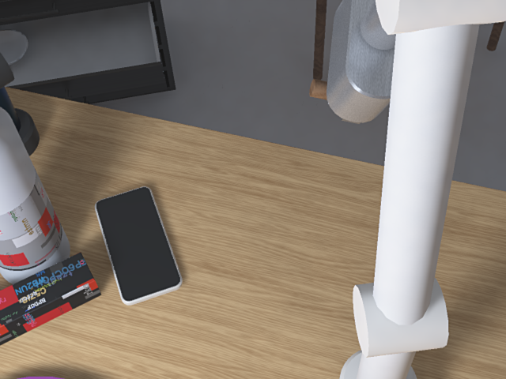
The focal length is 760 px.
The Euclidean distance from the phone near (x=137, y=245) to the point at (x=117, y=59) measures 1.10 m.
The Euclidean distance from the point at (x=504, y=186) to the point at (x=322, y=35) measures 0.63 m.
The Euclidean distance from the point at (x=32, y=261) to the point at (x=156, y=288) measures 0.14 m.
The Euclidean distance from the point at (x=210, y=107) to the point at (x=470, y=91) measures 0.75 m.
Along the camera's viewing axis, the point at (x=32, y=261) is 0.85 m out.
Along the camera's viewing axis, the phone near (x=137, y=245) is 0.91 m out.
The distance from the camera to the point at (x=470, y=91) comes out to 2.18 m.
